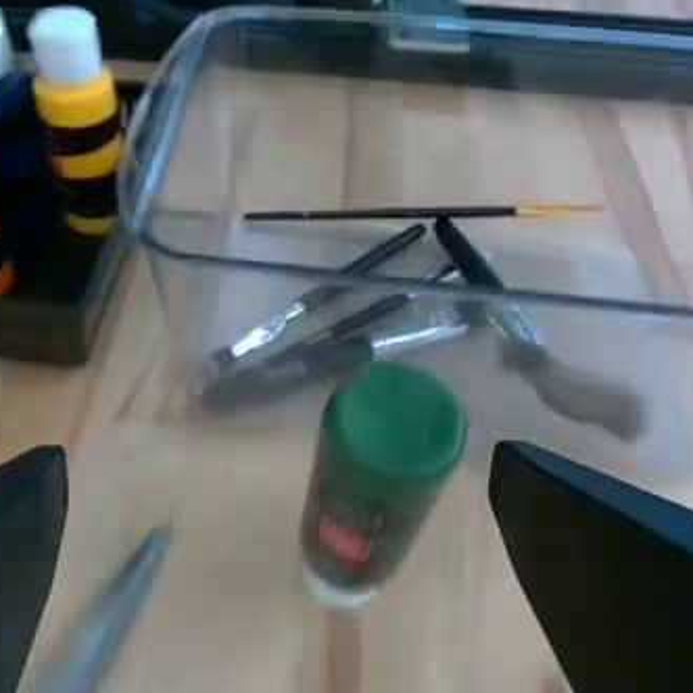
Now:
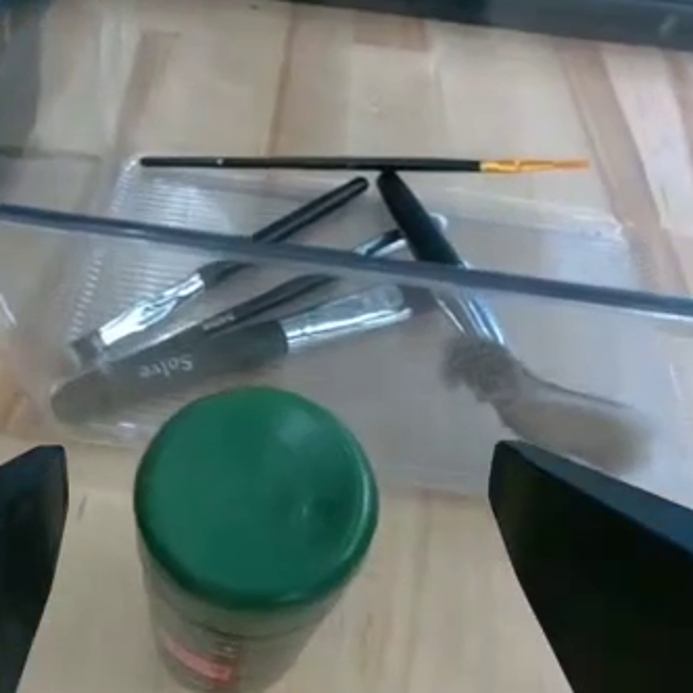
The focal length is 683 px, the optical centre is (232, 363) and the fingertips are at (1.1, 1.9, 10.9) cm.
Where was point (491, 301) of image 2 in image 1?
[533, 311]
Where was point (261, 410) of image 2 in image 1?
[399, 377]
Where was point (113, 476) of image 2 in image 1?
[248, 453]
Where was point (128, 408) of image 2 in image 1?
[256, 402]
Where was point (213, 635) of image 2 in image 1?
[371, 509]
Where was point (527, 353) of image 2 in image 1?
[559, 351]
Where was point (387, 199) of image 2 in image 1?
[442, 240]
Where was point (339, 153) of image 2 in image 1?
[400, 204]
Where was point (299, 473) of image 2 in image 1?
[423, 412]
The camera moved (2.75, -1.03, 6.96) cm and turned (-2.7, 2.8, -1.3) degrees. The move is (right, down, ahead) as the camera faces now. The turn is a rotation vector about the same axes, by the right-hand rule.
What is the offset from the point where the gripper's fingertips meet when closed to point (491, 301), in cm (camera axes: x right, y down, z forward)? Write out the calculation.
Same point in image 1: (533, 311)
Lens distortion: small
Corrected for the turn = (533, 311) rotated by (2.7, -2.8, 1.3) degrees = (497, 286)
Shift in y = 286 - 301 = -15 px
Pixels from centre = 286 - 363 = -77 px
Depth = (focal length × move down - pixels from centre × move ahead) / shift = (683 × (-1.03) - (-77) × 6.96) / (-15) = (-703.49 - (-535.92)) / (-15) = -167.57 / (-15) = 11.2 cm
Right of the camera = (x - centre x) × depth / focal length = (491 - 232) × 11.2 / 683 = 4.2 cm
Down from the camera = (y - centre y) × depth / focal length = (301 - 363) × 11.2 / 683 = -1.0 cm
From the fingertips = (right, down, depth) - fingertips = (4.2, -1.0, 11.2) - (1.1, 1.9, 10.9) = (3.1, -2.9, 0.3) cm
Between the fingers? no
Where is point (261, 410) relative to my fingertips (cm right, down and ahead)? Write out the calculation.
Same point in image 1: (399, 377)
Lens distortion: small
Corrected for the turn = (399, 377) rotated by (2.7, -2.8, 1.3) degrees = (364, 348)
Shift in x = 364 - 261 = 103 px
Pixels from centre = 364 - 232 = 132 px
Depth = (focal length × move right - pixels from centre × move ahead) / shift = (683 × 2.75 - 132 × 6.96) / 103 = (1878.25 - 918.72) / 103 = 959.53 / 103 = 9.3 cm
Right of the camera = (x - centre x) × depth / focal length = (261 - 232) × 9.3 / 683 = 0.4 cm
Down from the camera = (y - centre y) × depth / focal length = (410 - 363) × 9.3 / 683 = 0.6 cm
From the fingertips = (right, down, depth) - fingertips = (0.4, 0.6, 9.3) - (1.1, 1.9, 10.9) = (-0.7, -1.3, -1.6) cm
Between the fingers? maybe
